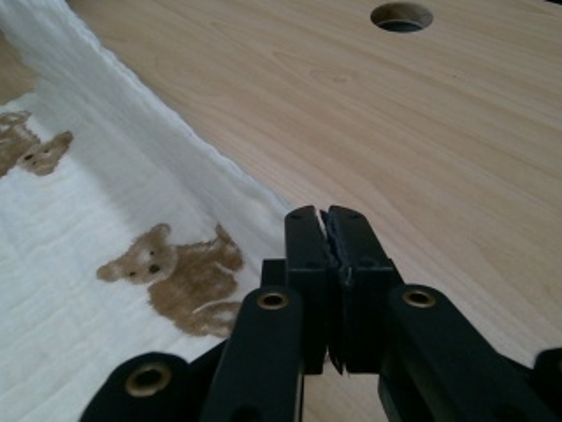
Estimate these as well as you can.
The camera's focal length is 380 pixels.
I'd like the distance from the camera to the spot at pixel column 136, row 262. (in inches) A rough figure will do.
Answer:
7in.
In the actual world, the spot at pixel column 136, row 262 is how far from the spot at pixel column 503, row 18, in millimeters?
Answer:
323mm.
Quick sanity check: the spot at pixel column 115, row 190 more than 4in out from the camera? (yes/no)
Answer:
Yes.
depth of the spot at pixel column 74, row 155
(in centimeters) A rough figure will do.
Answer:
24cm.
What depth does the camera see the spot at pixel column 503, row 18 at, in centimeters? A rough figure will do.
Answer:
30cm.
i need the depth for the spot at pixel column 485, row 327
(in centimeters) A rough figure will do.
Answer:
16cm.
